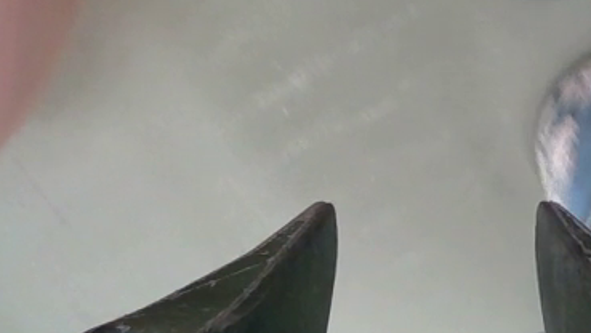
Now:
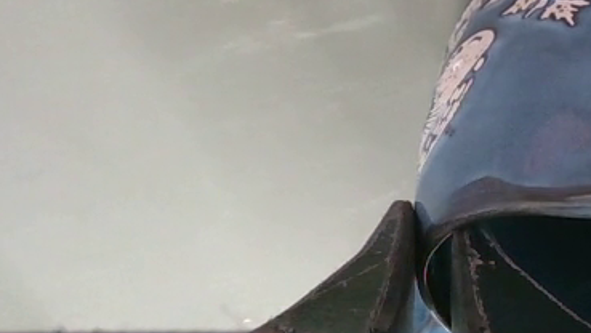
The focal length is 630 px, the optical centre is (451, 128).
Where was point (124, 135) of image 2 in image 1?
[223, 230]
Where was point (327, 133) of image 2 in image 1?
[364, 203]
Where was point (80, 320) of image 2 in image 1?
out of view
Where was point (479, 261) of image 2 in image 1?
on the gripper
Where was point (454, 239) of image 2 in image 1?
on the gripper
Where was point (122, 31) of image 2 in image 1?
[217, 148]
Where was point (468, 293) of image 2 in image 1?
on the gripper
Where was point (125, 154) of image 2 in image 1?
[225, 247]
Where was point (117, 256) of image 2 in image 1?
out of view
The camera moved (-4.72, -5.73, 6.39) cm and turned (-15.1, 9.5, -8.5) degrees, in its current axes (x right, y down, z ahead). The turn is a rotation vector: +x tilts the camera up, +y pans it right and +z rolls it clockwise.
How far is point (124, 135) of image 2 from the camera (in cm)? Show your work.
In image 1: (223, 230)
Lens distortion: small
Without the rotation = (223, 230) rotated by (15.1, -9.5, 8.5) degrees = (95, 19)
Disparity in y = 19 - 135 = -116 px
Pixels from centre = 19 - 128 = -109 px
Depth = (focal length * move down - pixels from centre * move ahead) / disparity = (630 * (-5.73) - (-109) * 6.39) / (-116) = (-3609.9 - (-696.51)) / (-116) = -2913.39 / (-116) = 25.1 cm
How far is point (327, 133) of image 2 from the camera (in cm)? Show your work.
In image 1: (364, 203)
Lens distortion: small
Without the rotation = (364, 203) rotated by (15.1, -9.5, 8.5) degrees = (255, 13)
Disparity in y = 13 - 133 = -120 px
Pixels from centre = 13 - 128 = -115 px
Depth = (focal length * move down - pixels from centre * move ahead) / disparity = (630 * (-5.73) - (-115) * 6.39) / (-120) = (-3609.9 - (-734.85)) / (-120) = -2875.05 / (-120) = 24.0 cm
